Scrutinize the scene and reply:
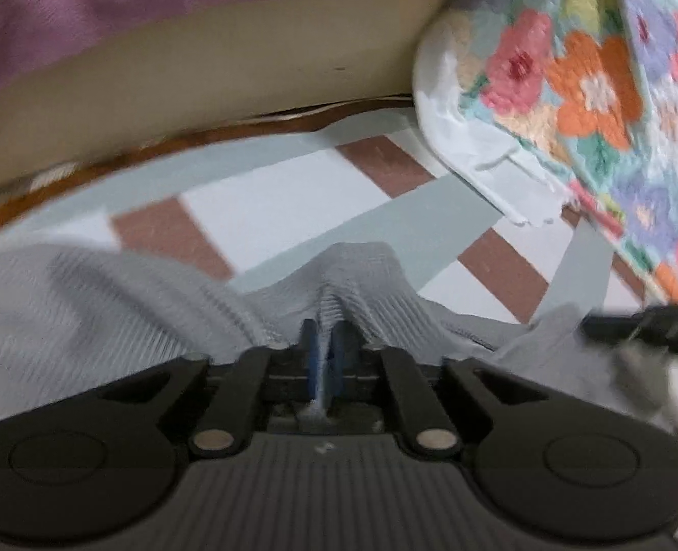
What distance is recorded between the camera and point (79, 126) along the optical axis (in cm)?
17.0

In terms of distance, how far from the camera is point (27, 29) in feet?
0.329

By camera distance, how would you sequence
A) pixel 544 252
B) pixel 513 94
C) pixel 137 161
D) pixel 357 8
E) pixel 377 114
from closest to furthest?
pixel 137 161 → pixel 357 8 → pixel 544 252 → pixel 377 114 → pixel 513 94

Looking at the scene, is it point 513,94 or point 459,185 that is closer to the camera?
point 459,185

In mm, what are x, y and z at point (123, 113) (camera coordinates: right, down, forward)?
(-129, -94, 186)

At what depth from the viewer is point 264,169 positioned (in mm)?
242

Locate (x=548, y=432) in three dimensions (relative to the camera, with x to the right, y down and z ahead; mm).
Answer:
(38, 30, 58)

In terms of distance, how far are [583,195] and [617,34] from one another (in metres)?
0.262

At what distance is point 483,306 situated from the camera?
9.16 inches

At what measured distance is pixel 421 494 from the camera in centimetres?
4.9

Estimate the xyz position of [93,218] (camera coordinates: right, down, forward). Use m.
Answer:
(-0.132, -0.028, 0.173)

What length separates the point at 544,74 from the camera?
0.419 metres

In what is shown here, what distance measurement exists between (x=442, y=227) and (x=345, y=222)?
7.9cm

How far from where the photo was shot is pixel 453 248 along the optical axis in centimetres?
25.9

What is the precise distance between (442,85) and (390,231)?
210 millimetres

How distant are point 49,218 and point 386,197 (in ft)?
0.726

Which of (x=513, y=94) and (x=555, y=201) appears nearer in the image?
(x=555, y=201)

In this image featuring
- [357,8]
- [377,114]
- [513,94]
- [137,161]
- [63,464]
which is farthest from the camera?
[513,94]

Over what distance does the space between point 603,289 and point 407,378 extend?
32.4cm

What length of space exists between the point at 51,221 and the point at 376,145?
0.835 ft

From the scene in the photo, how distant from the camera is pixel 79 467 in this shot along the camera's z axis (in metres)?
0.045

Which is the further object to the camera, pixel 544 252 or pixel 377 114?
pixel 377 114

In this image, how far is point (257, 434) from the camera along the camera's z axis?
6.4cm
